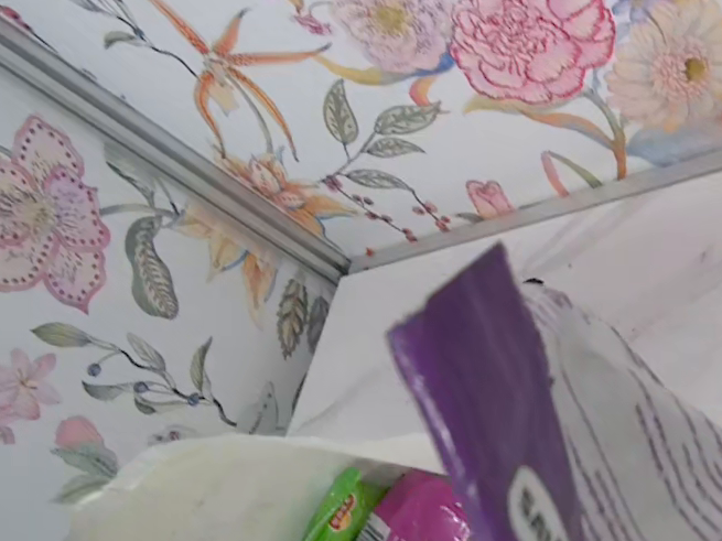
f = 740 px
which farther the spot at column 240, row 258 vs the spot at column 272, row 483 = the spot at column 240, row 258
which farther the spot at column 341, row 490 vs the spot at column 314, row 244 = the spot at column 314, row 244
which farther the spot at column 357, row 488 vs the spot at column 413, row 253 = the spot at column 413, row 253
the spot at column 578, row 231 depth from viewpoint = 26.1 in
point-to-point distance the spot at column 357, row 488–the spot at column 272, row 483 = 2.1 in
